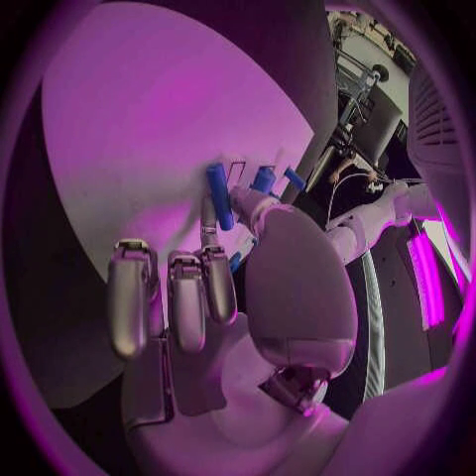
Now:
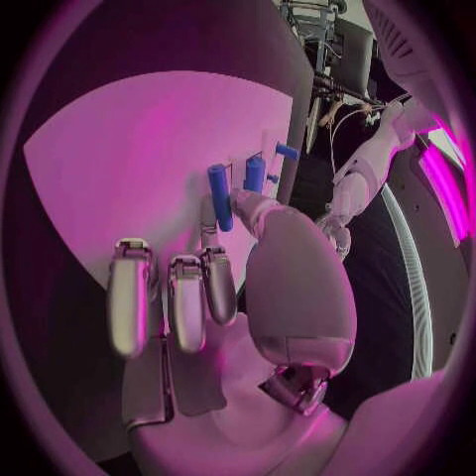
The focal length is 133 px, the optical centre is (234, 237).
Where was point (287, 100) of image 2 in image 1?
[308, 131]
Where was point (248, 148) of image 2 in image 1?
[262, 156]
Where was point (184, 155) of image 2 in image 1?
[205, 125]
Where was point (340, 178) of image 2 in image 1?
[333, 227]
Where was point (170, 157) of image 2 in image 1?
[191, 117]
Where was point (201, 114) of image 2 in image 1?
[235, 96]
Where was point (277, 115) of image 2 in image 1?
[296, 141]
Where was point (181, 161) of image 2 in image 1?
[200, 129]
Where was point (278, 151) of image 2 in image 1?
[286, 174]
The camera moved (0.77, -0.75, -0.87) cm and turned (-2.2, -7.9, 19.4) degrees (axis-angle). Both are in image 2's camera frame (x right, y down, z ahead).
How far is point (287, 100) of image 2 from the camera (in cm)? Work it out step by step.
In image 1: (308, 131)
Lens distortion: too large to triangulate
Estimated depth: about 20.2 cm
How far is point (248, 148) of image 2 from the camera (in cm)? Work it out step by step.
In image 1: (262, 156)
Lens distortion: too large to triangulate
Estimated depth: about 15.2 cm
